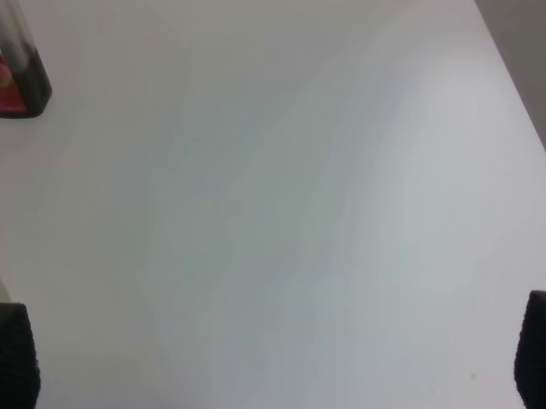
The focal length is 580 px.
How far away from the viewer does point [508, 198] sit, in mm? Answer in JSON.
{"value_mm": 417}
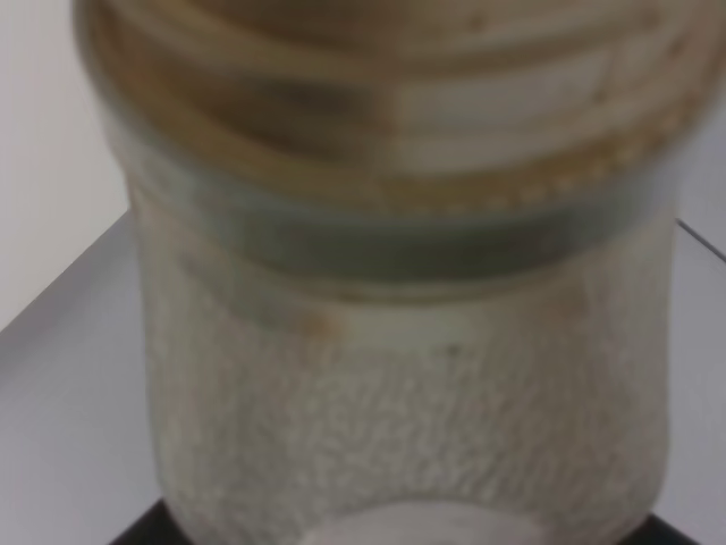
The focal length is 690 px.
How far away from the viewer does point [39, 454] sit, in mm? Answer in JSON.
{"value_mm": 348}
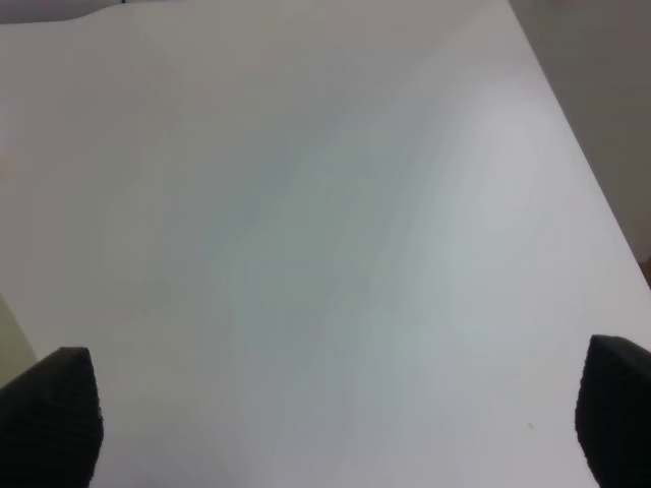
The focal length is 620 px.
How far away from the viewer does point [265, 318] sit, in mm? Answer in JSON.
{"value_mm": 367}
